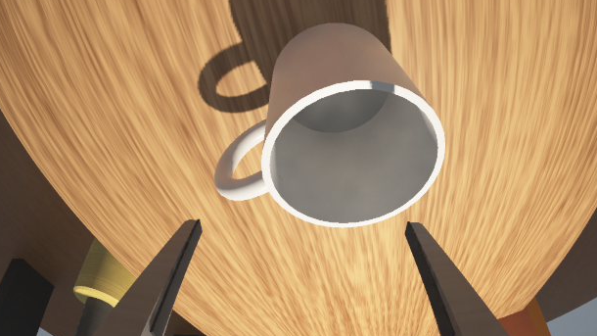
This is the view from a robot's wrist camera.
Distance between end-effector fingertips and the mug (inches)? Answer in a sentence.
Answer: The straight-line distance between the gripper tips and the mug is 4.2 inches.
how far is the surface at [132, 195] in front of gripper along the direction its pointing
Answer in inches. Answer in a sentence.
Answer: To be level with the surface at [132, 195], the gripper must still advance 4.6 inches.
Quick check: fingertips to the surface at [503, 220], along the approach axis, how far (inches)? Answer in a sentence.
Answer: The surface at [503, 220] lies ahead of the gripper tips, along the gripper axis, by 5.5 inches.
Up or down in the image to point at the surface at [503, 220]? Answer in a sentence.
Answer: To line up on the surface at [503, 220], the camera view shows the gripper should go down.
